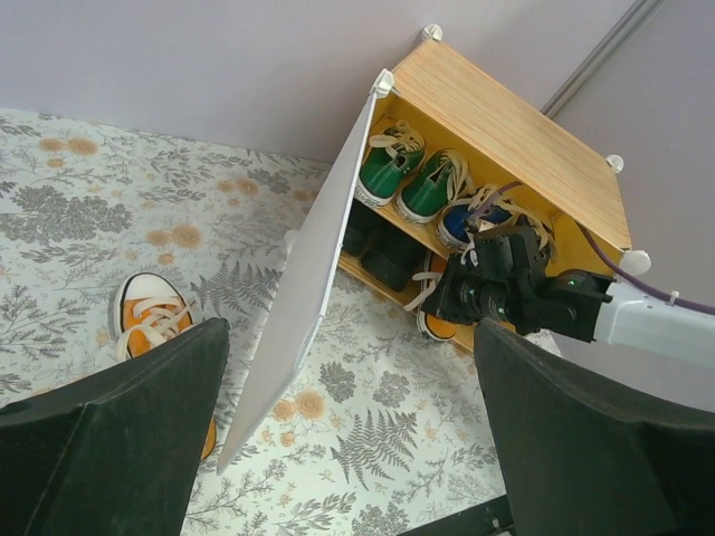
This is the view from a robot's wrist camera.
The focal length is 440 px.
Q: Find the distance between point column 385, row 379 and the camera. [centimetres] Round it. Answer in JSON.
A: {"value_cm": 67}
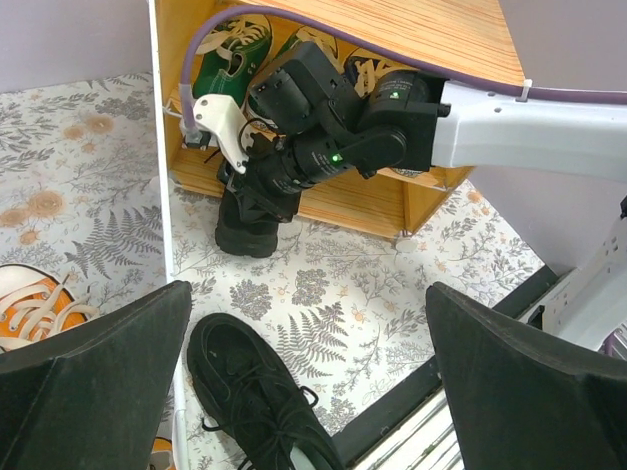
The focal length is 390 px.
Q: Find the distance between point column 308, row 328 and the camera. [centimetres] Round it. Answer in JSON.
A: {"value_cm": 55}
